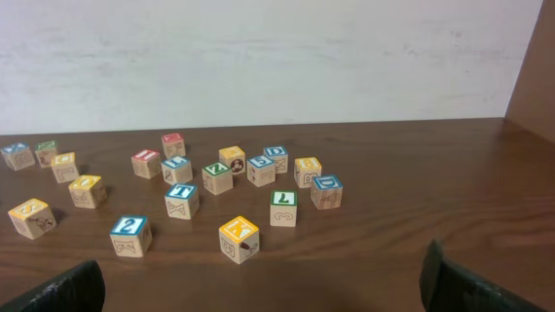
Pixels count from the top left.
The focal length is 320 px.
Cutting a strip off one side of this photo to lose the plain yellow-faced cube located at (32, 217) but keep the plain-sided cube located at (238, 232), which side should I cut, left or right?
left
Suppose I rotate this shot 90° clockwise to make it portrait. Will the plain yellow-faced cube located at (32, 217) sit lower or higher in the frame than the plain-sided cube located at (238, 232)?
higher
